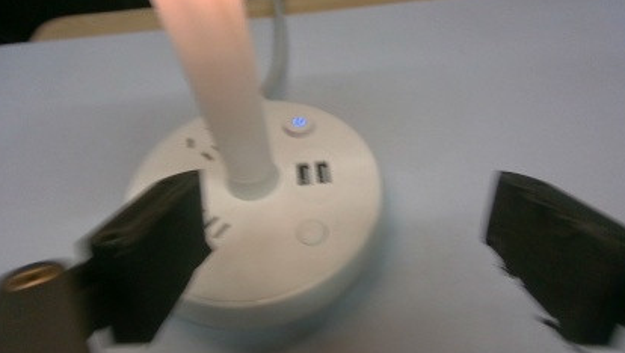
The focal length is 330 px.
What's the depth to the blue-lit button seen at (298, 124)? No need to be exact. 7 inches
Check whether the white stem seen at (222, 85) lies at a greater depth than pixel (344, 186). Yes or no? no
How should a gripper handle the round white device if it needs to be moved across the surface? It should hold the device steadily and move it slowly, taking care not to pull on its attached cable.
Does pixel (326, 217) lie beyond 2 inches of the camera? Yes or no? yes
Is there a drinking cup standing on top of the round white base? No, there is not.
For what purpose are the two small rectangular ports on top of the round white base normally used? They are normally used to connect USB cables for charging or powering devices.
